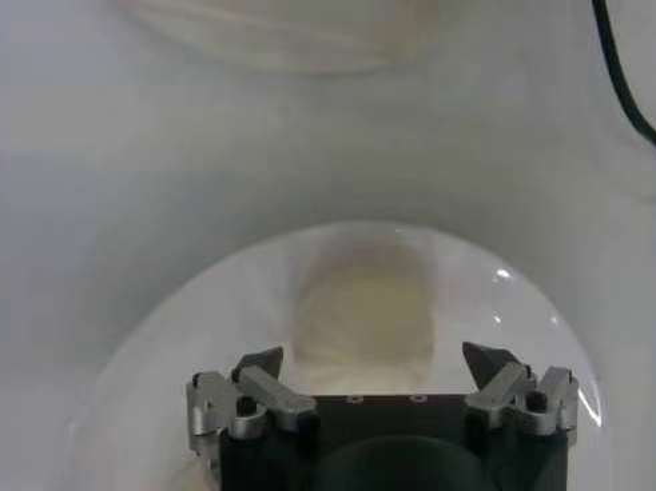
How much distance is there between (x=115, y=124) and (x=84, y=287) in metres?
0.087

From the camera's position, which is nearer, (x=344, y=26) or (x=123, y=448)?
(x=123, y=448)

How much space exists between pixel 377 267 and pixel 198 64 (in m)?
0.149

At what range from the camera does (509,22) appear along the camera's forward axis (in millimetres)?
275

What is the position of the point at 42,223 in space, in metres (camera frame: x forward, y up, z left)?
(0.234, 0.011, 0.146)

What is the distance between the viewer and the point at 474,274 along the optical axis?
0.840 feet

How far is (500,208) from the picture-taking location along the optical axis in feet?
0.895

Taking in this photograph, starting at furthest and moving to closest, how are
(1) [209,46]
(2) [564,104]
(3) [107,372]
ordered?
(2) [564,104]
(1) [209,46]
(3) [107,372]

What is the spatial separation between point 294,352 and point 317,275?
0.150ft

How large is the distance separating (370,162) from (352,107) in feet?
0.110

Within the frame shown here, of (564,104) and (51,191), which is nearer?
(51,191)

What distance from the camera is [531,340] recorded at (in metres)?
0.264

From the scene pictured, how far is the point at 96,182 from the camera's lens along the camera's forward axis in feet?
0.782

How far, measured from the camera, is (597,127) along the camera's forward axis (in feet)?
0.932

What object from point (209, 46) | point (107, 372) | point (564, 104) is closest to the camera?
point (107, 372)

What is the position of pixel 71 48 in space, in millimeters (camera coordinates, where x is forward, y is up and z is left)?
(238, 102, 133)

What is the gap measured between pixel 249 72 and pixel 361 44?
6.8cm

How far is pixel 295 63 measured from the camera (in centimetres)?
25.5

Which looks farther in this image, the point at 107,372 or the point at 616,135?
the point at 616,135

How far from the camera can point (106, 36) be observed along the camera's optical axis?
24.0cm

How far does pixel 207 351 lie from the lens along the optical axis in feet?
0.773

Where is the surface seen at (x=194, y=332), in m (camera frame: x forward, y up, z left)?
(0.231, -0.045, 0.069)

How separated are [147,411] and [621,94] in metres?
0.319
